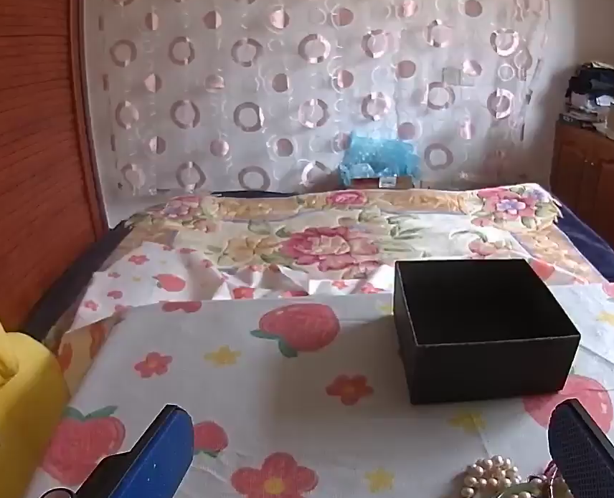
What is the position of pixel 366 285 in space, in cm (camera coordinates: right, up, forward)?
(13.3, -8.2, 97.9)

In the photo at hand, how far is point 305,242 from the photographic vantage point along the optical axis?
1.26 meters

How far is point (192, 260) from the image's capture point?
3.662ft

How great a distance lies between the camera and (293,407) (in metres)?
0.32

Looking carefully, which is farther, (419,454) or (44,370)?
(44,370)

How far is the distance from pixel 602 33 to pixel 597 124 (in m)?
0.66

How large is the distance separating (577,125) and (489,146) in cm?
49.8

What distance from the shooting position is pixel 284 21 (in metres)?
1.91

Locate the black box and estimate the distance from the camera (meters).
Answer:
[484,329], 0.374 meters

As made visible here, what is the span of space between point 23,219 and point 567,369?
42.99 inches

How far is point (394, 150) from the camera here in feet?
6.96

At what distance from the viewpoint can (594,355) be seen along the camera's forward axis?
1.075ft

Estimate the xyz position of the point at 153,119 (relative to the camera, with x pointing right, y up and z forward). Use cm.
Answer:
(-79.6, 66.2, 209.3)

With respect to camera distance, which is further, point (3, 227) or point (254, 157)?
point (254, 157)

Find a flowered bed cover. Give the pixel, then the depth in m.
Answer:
[344,233], 1.307 m

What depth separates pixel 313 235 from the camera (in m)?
1.31

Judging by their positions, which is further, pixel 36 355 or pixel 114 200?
pixel 114 200

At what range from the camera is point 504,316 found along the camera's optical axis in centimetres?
38.3

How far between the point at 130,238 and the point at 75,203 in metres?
0.21
